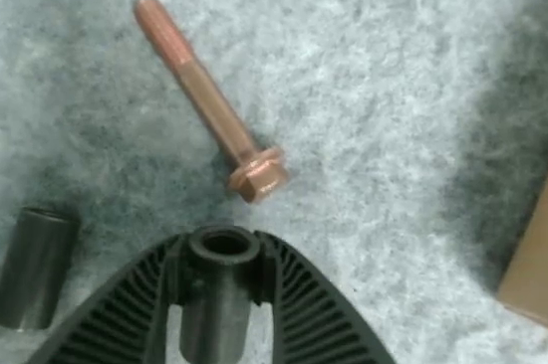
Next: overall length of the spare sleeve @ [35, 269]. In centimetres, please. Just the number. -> 3.5
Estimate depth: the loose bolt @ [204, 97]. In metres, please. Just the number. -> 0.137
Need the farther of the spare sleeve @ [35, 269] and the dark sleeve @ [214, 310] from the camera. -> spare sleeve
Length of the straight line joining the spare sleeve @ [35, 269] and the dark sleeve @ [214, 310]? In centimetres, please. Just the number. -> 5.8
